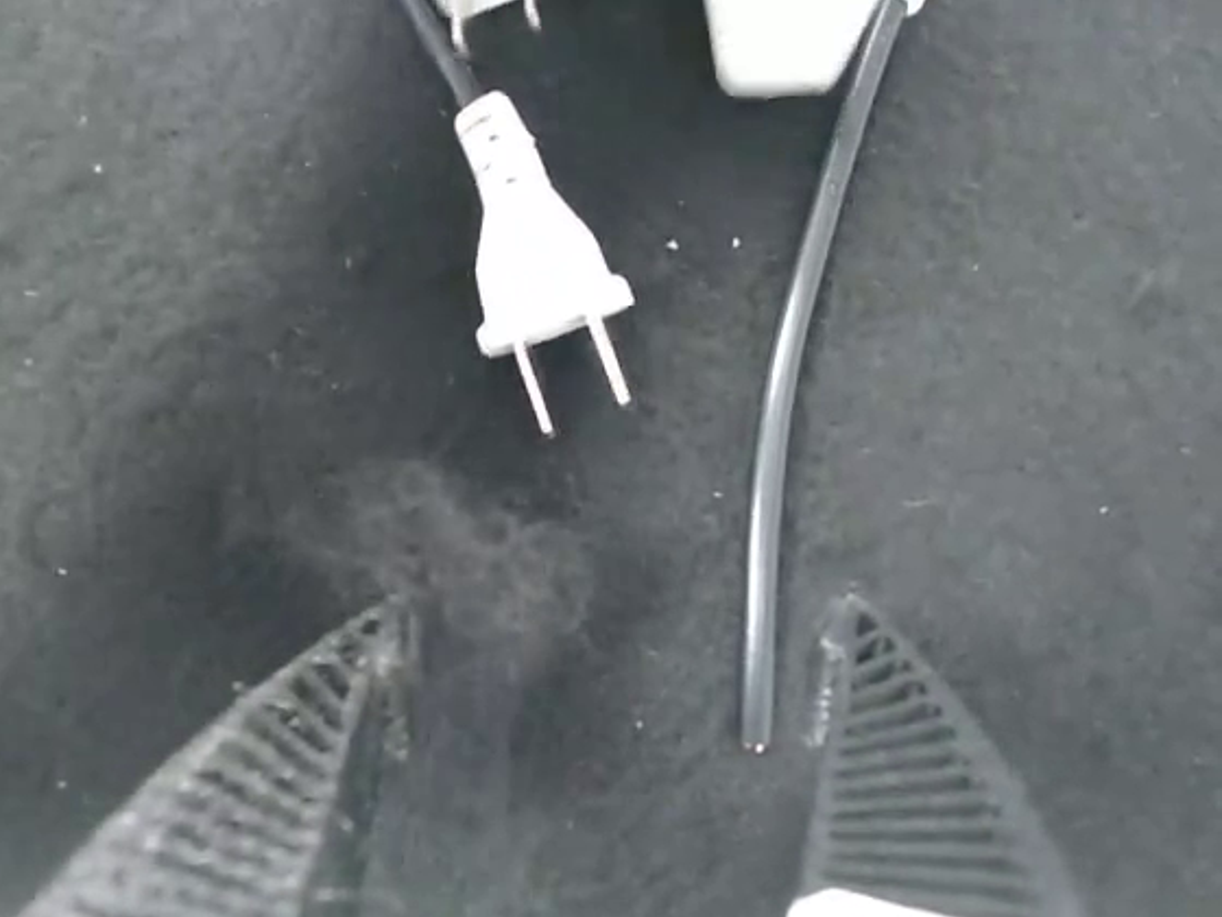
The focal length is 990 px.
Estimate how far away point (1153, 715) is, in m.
0.155
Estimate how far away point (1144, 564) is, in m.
0.158
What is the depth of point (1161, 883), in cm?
15.1
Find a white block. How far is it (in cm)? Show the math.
Position in the image: (786, 36)
Edges: (712, 44), (856, 44)
Size in pixels = 856 - 712 = 144 px
True size: about 2.4 cm
Distance from the camera = focal length * true size / size in pixels = 990 * 2.4 / 144 = 16.5 cm
